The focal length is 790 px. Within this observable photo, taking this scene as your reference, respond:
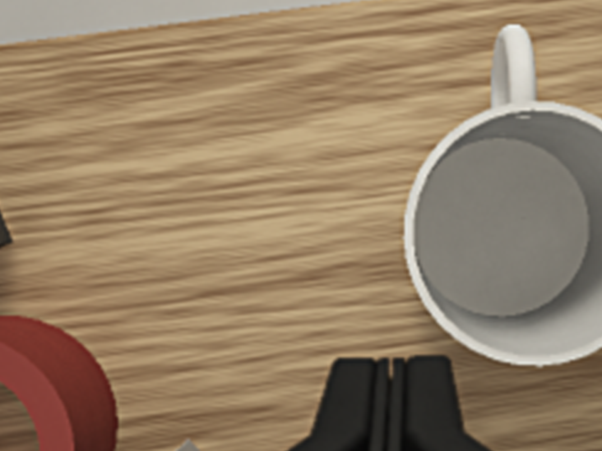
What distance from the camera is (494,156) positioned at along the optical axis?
0.362m

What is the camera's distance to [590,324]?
279mm

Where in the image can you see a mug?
(534, 225)

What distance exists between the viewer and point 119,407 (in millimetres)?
392

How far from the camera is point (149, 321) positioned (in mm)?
389

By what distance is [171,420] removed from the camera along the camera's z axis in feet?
1.276
